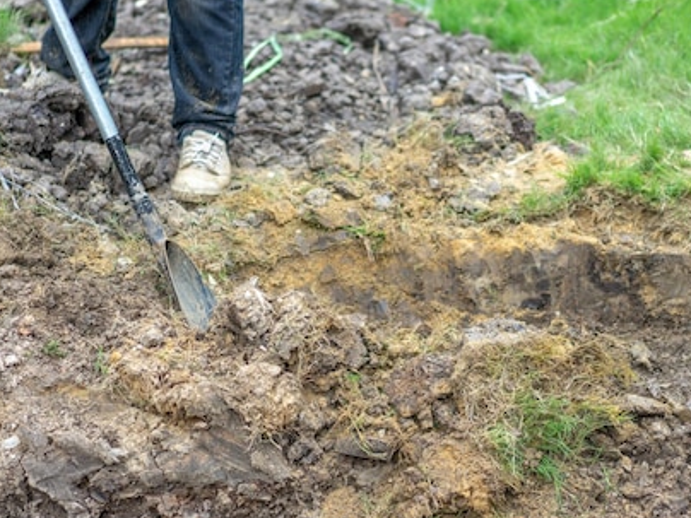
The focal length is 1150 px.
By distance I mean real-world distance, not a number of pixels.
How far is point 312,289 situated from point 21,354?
0.89 m

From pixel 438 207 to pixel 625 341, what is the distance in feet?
2.41

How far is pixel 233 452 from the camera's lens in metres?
2.86

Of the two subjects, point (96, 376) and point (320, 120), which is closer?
point (96, 376)

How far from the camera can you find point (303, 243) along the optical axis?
11.5 ft

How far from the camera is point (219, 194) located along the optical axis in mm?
3680

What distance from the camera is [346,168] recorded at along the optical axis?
3827 mm

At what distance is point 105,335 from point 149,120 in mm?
1244

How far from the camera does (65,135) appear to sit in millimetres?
3875

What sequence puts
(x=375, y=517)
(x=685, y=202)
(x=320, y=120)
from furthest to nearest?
1. (x=320, y=120)
2. (x=685, y=202)
3. (x=375, y=517)

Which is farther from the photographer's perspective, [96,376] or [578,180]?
[578,180]

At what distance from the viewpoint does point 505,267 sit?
3.44m

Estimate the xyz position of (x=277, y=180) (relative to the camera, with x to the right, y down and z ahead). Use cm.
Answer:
(-22, -26, 378)

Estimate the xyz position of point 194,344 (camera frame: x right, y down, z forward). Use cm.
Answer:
(-40, 23, 303)

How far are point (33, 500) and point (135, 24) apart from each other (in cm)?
271

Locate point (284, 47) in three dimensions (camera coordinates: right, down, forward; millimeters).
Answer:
(-248, -869, 4711)

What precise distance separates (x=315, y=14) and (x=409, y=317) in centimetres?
215

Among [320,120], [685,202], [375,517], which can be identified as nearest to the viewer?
[375,517]

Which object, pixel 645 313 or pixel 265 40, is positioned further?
pixel 265 40

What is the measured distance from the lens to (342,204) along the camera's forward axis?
3.61 m

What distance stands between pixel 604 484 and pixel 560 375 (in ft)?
1.03

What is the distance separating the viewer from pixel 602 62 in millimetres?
4530

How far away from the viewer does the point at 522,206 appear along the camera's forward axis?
3578 millimetres
